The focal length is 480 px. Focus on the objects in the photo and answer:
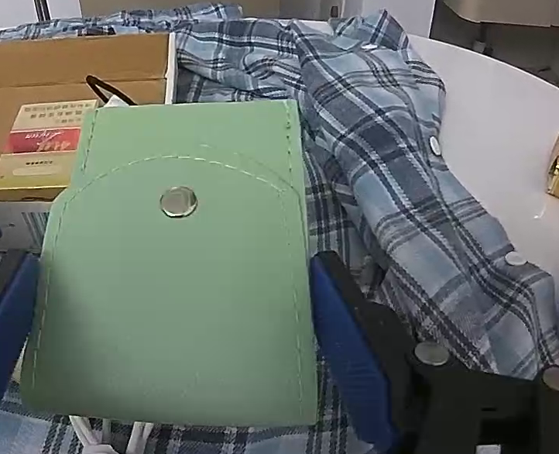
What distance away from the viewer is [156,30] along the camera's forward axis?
39.7 centimetres

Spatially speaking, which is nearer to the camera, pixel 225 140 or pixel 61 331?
pixel 61 331

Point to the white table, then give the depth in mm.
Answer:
(518, 95), 376 mm

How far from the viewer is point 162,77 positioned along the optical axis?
346mm

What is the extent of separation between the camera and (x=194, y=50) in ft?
1.22

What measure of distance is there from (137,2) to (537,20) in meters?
1.28

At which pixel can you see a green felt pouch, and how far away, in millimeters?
(177, 267), 117 millimeters

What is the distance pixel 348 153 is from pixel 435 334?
11.1 centimetres

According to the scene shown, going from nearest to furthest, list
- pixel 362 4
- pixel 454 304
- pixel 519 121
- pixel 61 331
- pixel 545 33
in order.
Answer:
pixel 61 331 < pixel 454 304 < pixel 519 121 < pixel 362 4 < pixel 545 33

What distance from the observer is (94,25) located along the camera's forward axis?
1.295 feet

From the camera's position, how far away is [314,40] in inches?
12.70

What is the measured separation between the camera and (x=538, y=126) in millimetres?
344

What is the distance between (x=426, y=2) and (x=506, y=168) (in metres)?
1.15

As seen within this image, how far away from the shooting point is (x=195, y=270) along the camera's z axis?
11.7 centimetres

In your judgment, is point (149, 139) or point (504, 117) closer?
point (149, 139)

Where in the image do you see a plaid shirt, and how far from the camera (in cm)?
(362, 111), 26.6 cm

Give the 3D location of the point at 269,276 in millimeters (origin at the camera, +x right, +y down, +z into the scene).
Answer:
(-2, 12, 118)

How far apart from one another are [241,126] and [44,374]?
0.09 meters

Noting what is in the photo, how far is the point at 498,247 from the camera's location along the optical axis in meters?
0.25

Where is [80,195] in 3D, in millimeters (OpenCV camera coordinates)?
(-55, -8, 124)
